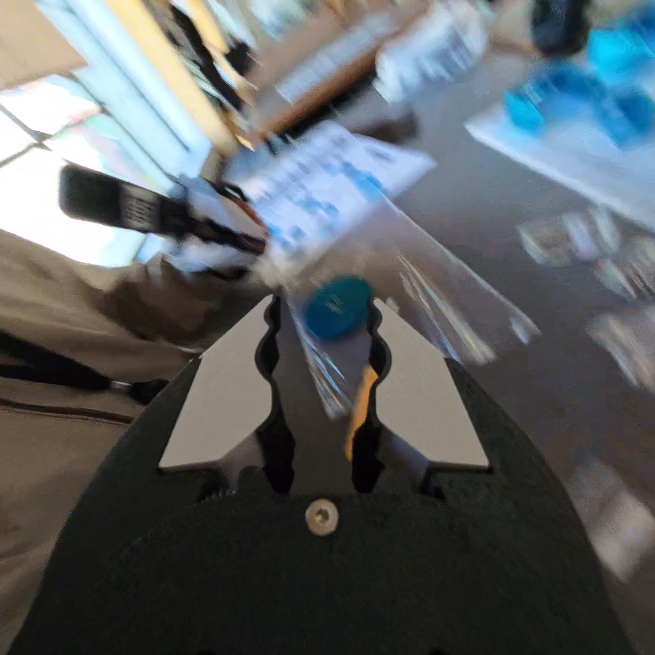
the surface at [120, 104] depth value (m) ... 3.128
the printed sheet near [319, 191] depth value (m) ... 0.475
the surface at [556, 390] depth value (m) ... 0.171
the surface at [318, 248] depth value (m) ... 0.381
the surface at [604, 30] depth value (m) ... 0.307
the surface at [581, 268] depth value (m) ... 0.204
